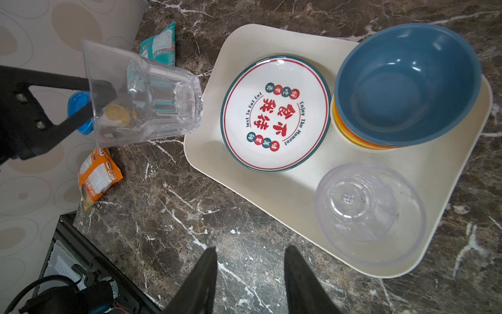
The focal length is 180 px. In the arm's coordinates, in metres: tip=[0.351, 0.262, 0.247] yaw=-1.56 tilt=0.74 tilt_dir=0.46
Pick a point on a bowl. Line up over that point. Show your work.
Bowl: pixel (408, 83)
Where the gripper would land: (298, 210)
Gap right in the image ≈ 0.140 m
Gap up in the image ≈ 0.143 m
Image right, in the arm's axes = (cos(yaw), sin(yaw)) = (cos(-1.56), sin(-1.56)) = (0.011, -1.000)
Image up, in the arm's axes = (-sin(yaw), cos(yaw)) = (1.000, 0.011)
Move = gap right × image right + gap up × image up = 0.140 × (0.011, -1.000) + 0.143 × (1.000, 0.011) = (0.145, -0.138) m
Goal = tip + move = (0.351, 0.262) + (0.145, -0.138) = (0.496, 0.124) m
Length of the move = √(0.145² + (-0.138)²) = 0.200 m
Already lined up (within 0.02 m)? 0.200 ≥ 0.02, so no
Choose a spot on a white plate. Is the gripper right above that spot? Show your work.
White plate: pixel (274, 122)
Where the gripper would land: (298, 210)
Gap right in the image ≈ -0.031 m
Gap up in the image ≈ 0.146 m
Image right, in the arm's axes = (cos(yaw), sin(yaw)) = (cos(-1.56), sin(-1.56)) = (0.011, -1.000)
Image up, in the arm's axes = (-sin(yaw), cos(yaw)) = (1.000, 0.011)
Move = gap right × image right + gap up × image up = -0.031 × (0.011, -1.000) + 0.146 × (1.000, 0.011) = (0.146, 0.033) m
Goal = tip + move = (0.351, 0.262) + (0.146, 0.033) = (0.497, 0.295) m
Length of the move = √(0.146² + 0.033²) = 0.150 m
Lined up (within 0.02 m)? 0.150 ≥ 0.02, so no
